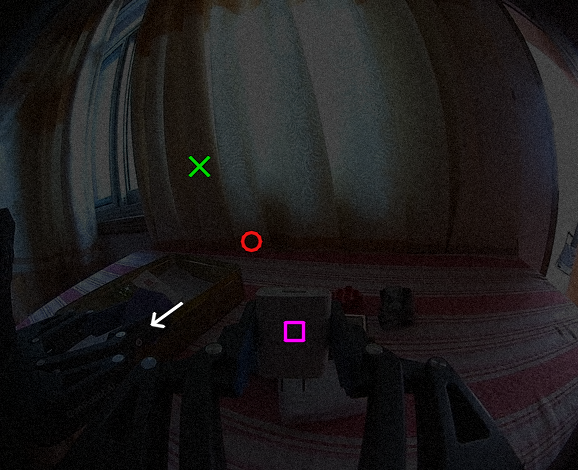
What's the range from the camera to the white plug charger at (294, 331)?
About 10.2 centimetres

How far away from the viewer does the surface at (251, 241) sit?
About 53.3 centimetres

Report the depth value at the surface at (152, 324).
About 12.5 centimetres

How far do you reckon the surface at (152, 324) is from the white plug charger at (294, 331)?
About 10.0 centimetres

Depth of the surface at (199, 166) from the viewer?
About 47.2 centimetres

